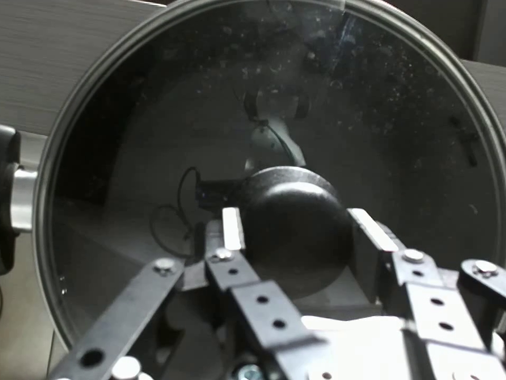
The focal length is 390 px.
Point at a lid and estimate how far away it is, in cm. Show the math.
Location: (249, 86)
Edge pixels: (39, 187), (491, 111)
Size in the image = √((491 − 39)² + (187 − 111)²) = 458 px
Physical size ≈ 23.4 cm
Distance = focal length × physical size / size in the image = 390 × 23.4 / 458 = 19.9 cm
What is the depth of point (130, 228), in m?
0.213
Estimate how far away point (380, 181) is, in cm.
21.4
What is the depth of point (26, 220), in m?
0.207
